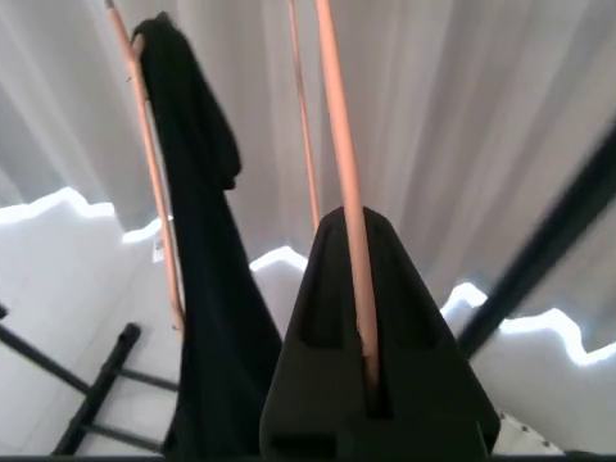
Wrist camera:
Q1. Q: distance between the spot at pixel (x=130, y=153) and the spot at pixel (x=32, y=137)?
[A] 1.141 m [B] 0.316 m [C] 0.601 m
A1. [B] 0.316 m

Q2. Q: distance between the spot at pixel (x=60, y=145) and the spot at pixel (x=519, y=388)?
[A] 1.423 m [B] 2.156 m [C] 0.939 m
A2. [A] 1.423 m

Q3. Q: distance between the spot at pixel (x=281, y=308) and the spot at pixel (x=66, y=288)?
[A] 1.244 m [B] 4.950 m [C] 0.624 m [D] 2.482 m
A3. [C] 0.624 m

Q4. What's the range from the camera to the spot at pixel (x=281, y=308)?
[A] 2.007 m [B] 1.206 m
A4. [B] 1.206 m

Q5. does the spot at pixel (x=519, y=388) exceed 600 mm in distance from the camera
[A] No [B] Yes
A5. [B] Yes

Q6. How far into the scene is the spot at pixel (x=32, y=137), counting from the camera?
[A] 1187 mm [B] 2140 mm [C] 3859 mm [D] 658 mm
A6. [A] 1187 mm

